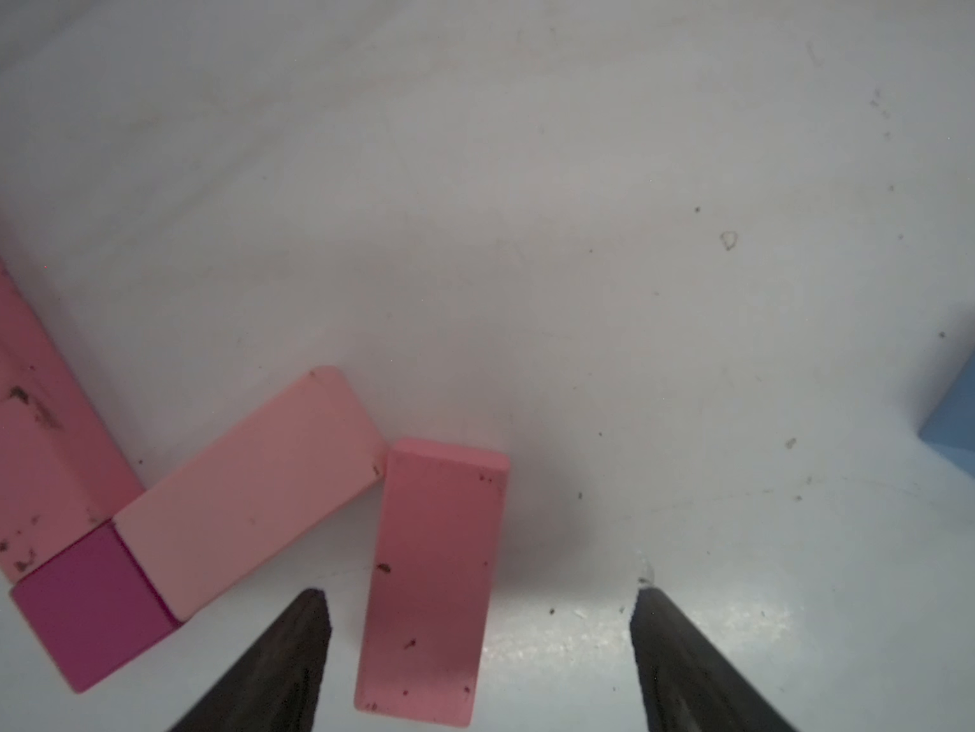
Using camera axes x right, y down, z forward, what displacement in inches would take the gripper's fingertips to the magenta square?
[-3.6, 0.0, 0.3]
